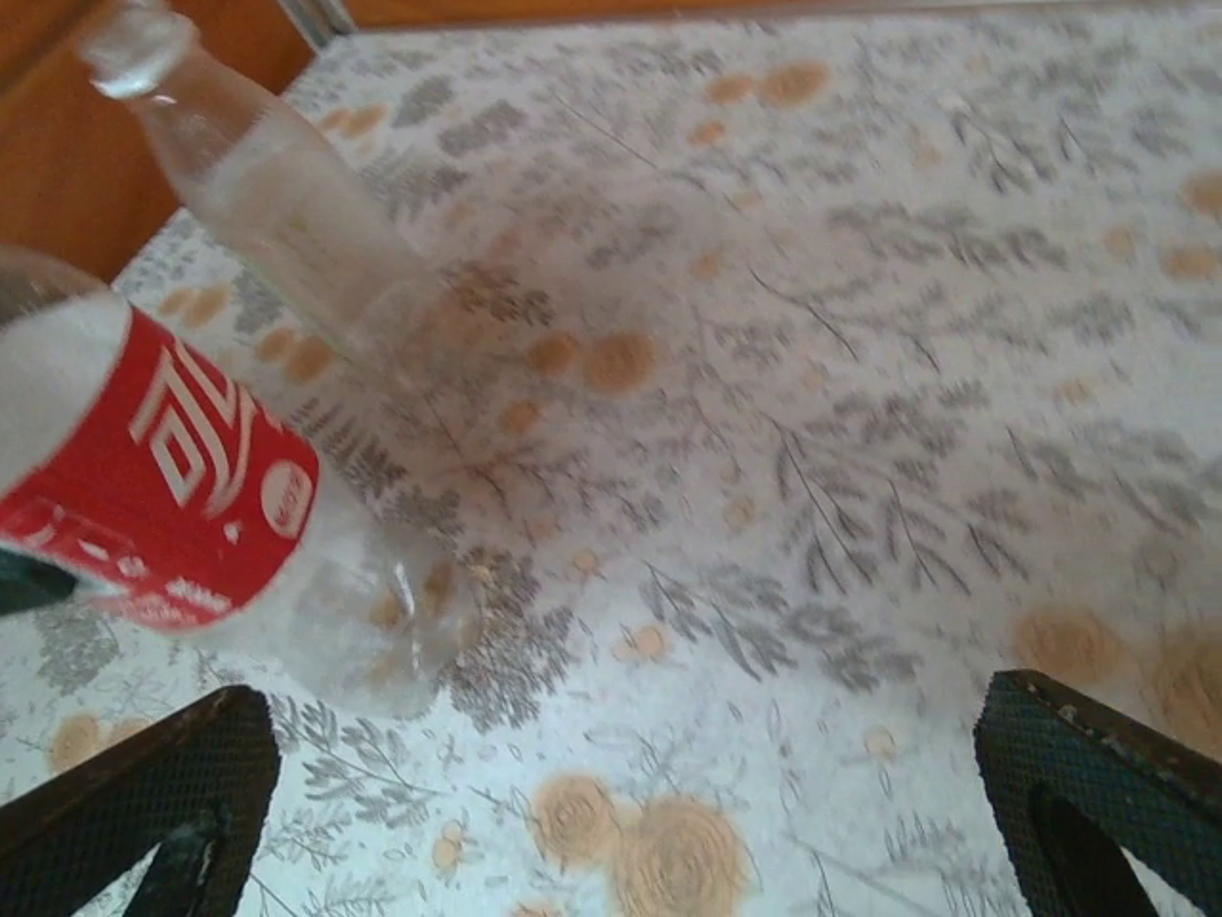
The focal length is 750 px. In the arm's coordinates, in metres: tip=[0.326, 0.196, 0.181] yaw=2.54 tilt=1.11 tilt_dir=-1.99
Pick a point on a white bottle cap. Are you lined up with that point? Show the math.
White bottle cap: at (142, 42)
Going straight down, the gripper lands at: (825, 864)
Offset right in the image ≈ -0.168 m
Offset up in the image ≈ 0.247 m
Image right, in the arm's axes = (cos(yaw), sin(yaw)) = (cos(2.54), sin(2.54)) = (-0.824, 0.566)
Image up, in the arm's axes = (-sin(yaw), cos(yaw)) = (-0.566, -0.824)
Move = offset right · image right + offset up · image up = -0.168 · (-0.824, 0.566) + 0.247 · (-0.566, -0.824) = (-0.001, -0.299) m
Goal = tip + move = (0.326, 0.196) + (-0.001, -0.299) = (0.325, -0.103) m
Distance to move = √((-0.001)² + (-0.299)²) = 0.299 m
Lined up (within 0.02 m)? 0.299 ≥ 0.02, so no
